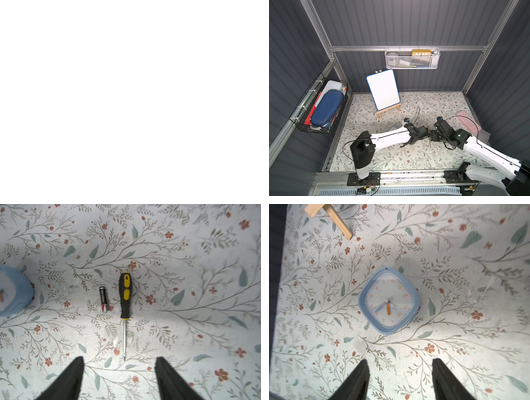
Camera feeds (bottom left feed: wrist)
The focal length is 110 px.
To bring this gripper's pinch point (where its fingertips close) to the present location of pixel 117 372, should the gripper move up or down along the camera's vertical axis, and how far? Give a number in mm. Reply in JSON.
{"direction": "down", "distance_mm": 79}

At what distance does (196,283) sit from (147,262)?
3.88 inches

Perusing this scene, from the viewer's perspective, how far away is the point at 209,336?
20.7 cm

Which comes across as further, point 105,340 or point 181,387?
point 105,340

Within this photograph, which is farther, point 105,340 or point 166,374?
point 105,340

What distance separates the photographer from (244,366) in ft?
0.654

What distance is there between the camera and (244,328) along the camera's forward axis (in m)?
0.203

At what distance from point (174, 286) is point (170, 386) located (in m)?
0.174

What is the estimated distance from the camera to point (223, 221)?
21.9 centimetres

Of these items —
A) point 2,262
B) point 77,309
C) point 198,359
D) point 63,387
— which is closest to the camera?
point 63,387

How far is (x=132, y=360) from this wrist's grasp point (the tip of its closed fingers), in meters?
0.130

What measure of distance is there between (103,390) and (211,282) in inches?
10.96

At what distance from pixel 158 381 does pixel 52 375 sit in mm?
243

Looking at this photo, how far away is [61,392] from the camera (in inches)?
2.32

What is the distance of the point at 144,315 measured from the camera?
0.715 feet

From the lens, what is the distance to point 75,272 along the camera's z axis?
0.776 feet

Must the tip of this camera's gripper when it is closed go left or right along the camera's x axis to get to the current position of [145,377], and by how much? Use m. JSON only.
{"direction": "right", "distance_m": 0.035}

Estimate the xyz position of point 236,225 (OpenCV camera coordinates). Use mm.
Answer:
(192, -130, 216)

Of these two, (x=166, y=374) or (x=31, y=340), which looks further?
(x=31, y=340)

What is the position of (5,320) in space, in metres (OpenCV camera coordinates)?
(-0.306, 0.043, 0.240)

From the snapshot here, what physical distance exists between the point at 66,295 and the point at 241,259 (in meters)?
0.343

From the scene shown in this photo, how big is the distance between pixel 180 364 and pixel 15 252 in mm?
447

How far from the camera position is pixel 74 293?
9.14 inches

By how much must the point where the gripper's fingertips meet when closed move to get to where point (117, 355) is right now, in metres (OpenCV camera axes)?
(-0.019, 0.048, 0.120)

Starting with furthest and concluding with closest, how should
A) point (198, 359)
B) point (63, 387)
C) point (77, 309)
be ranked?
point (77, 309)
point (198, 359)
point (63, 387)

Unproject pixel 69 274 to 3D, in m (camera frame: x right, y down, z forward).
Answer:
(-0.140, -0.059, 0.237)

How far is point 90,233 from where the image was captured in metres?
0.240
